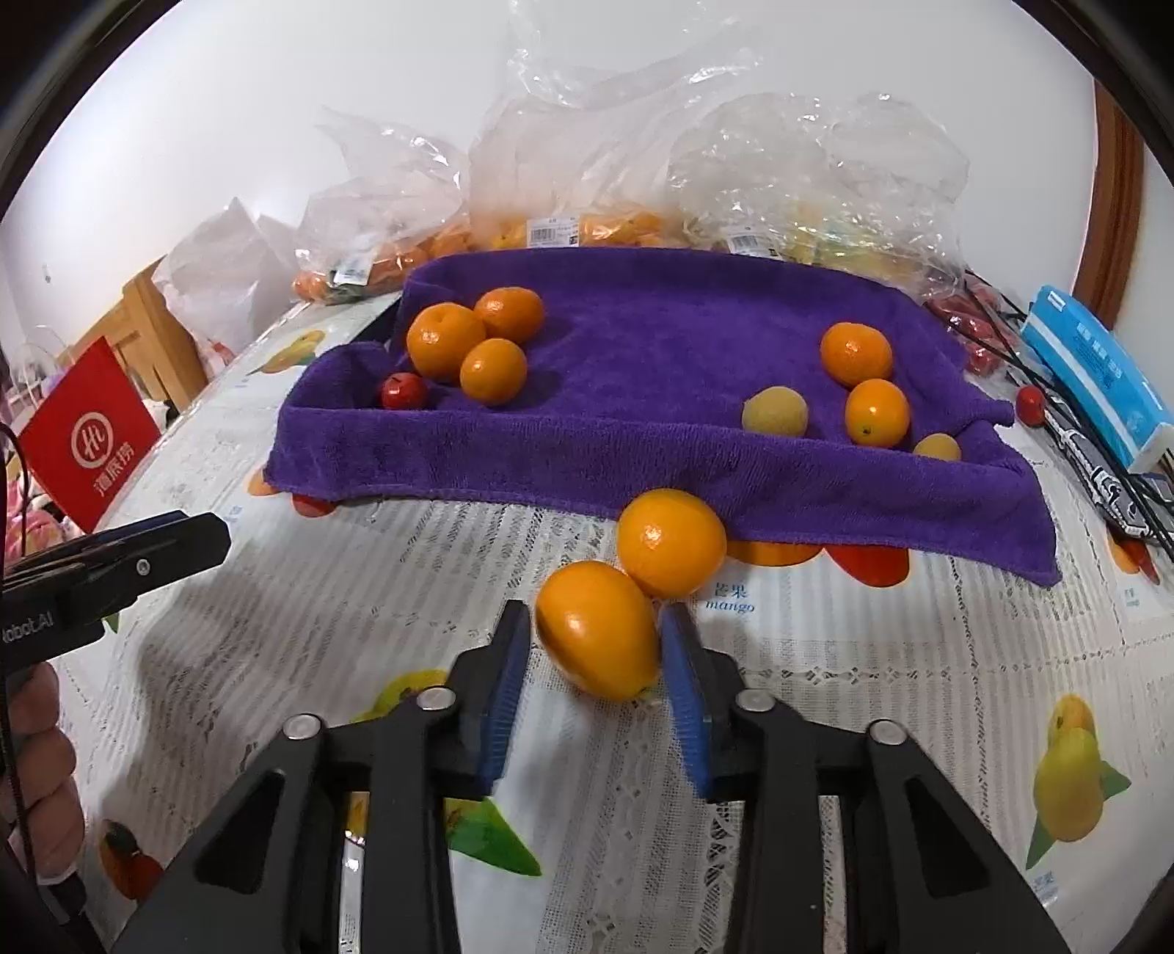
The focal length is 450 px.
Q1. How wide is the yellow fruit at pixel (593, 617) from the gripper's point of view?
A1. roughly 0.040 m

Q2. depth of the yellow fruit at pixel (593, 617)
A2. roughly 0.112 m

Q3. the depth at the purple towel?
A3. roughly 0.240 m

